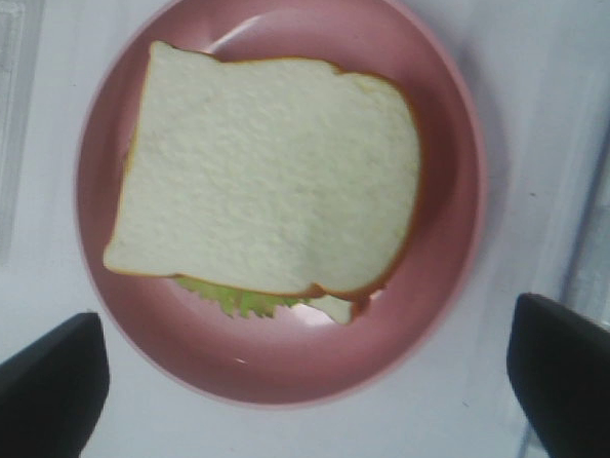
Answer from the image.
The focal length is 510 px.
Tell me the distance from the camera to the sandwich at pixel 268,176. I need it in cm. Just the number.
22.1
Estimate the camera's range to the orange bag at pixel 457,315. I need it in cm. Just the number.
no orange bag in view
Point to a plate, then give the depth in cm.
443,289, 22.4 centimetres
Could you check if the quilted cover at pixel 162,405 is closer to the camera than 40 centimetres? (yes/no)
no quilted cover in this image
